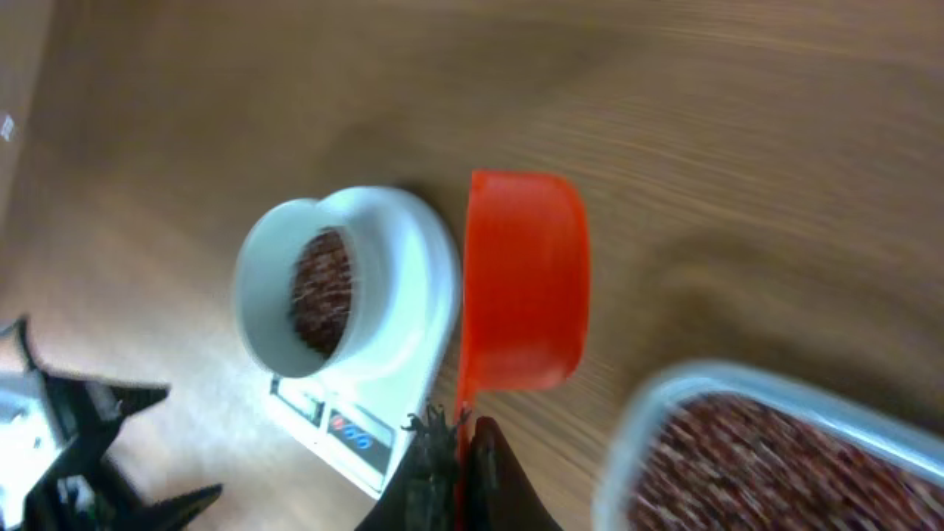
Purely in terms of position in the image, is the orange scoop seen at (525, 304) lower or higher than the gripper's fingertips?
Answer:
The orange scoop seen at (525, 304) is higher in the image.
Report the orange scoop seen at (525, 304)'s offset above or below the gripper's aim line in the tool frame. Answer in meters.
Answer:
Move the gripper 0.024 m up.
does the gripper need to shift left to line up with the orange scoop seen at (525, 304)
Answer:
no
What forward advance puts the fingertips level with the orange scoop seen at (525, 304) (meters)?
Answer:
Estimated 0.012 m.
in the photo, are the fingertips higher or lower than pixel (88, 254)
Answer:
The fingertips are lower in the photo.
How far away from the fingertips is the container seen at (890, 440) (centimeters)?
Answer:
18.0 cm away.
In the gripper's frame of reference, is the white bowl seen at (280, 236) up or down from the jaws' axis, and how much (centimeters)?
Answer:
Go 5.7 cm down.
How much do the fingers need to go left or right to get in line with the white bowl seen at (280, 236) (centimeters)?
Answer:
Close to 14.0 cm to the left.
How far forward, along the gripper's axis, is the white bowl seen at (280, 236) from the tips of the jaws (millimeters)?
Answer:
258 mm along the approach axis.
